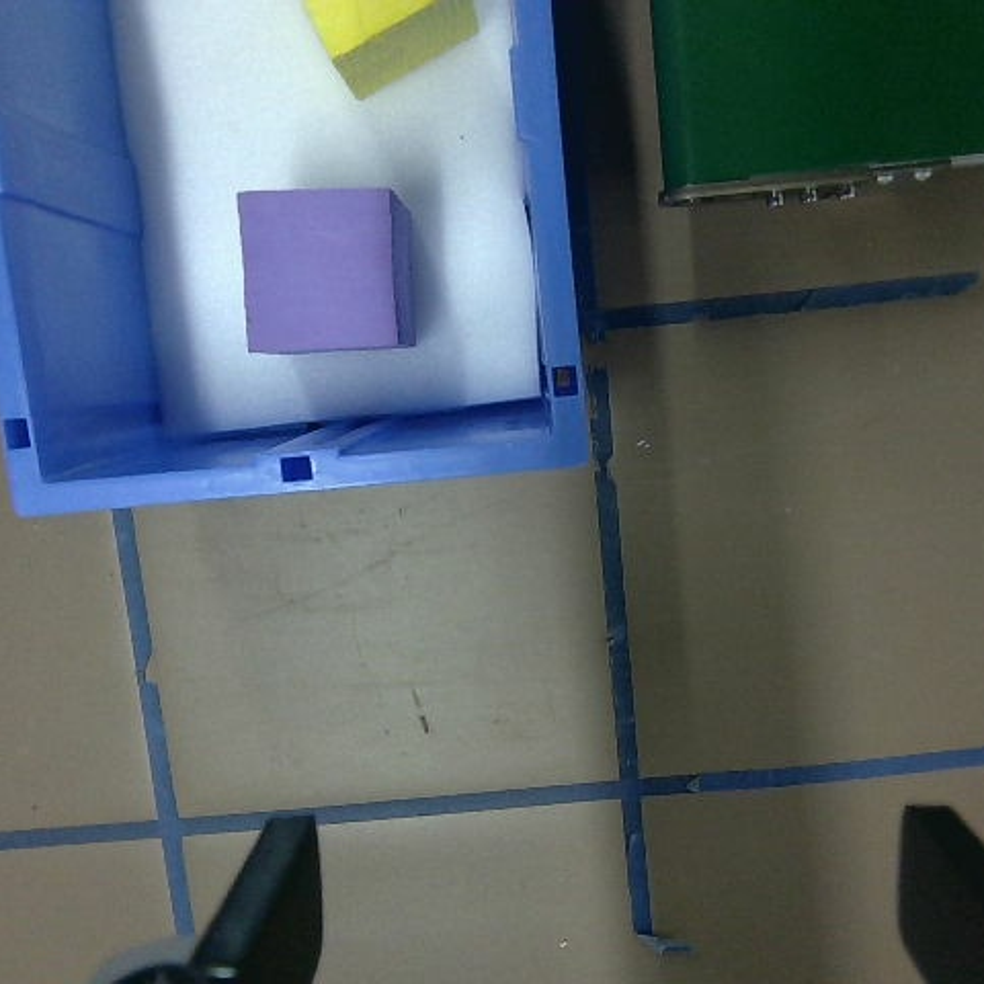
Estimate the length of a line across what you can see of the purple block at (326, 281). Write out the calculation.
Physical size ~ 6.0 cm
Endpoints: (324, 189), (329, 348)
Size in pixels = sqrt((329 - 324)**2 + (348 - 189)**2) = 159 px
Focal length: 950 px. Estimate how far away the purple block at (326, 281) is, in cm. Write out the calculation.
Depth = focal length * physical size / size in pixels = 950 * 6.0 / 159 = 35.8 cm
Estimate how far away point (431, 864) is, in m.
0.50
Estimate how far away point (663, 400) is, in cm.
46.0
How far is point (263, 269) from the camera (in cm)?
36.2
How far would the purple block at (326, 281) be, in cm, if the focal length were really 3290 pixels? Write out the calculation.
Depth = focal length * physical size / size in pixels = 3290 * 6.0 / 159 = 124.2 cm
